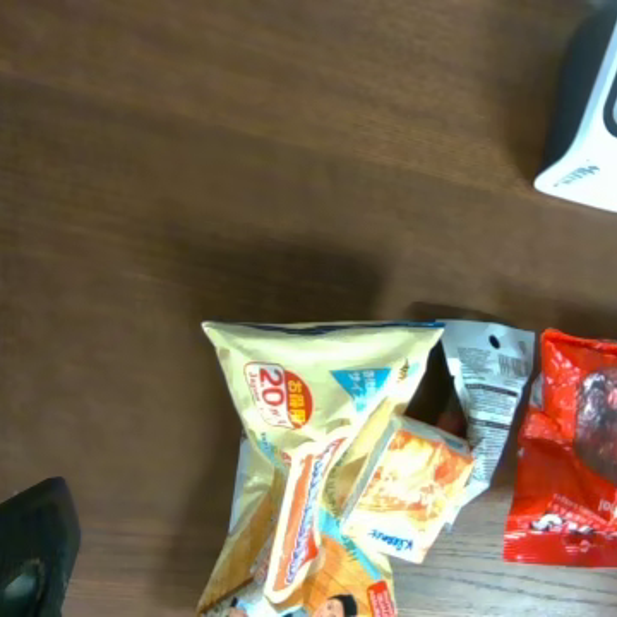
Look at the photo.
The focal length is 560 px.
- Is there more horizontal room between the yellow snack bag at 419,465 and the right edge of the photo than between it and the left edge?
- No.
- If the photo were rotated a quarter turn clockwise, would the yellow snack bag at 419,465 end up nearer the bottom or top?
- Bottom.
